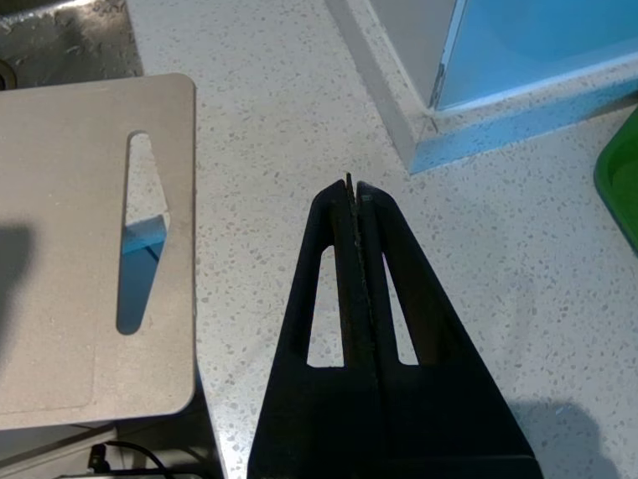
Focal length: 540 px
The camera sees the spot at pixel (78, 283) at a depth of 34 centimeters.
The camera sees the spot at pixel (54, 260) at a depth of 35 centimeters.
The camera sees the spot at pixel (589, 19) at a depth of 33 centimeters.
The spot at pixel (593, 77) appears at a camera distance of 37 centimeters.
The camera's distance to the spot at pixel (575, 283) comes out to 35 centimeters.
